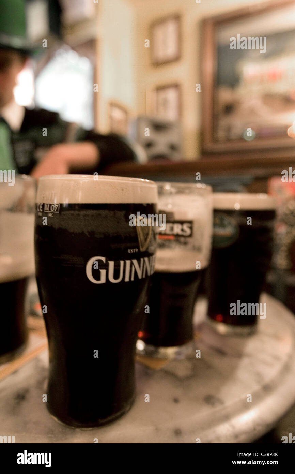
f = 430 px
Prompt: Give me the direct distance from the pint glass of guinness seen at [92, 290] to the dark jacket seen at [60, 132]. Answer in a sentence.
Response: The distance is about 1089 mm.

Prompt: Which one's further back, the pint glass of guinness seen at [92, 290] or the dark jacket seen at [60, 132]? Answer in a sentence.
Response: It would be the dark jacket.

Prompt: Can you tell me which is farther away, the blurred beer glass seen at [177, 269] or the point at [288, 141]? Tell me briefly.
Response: The point at [288, 141].

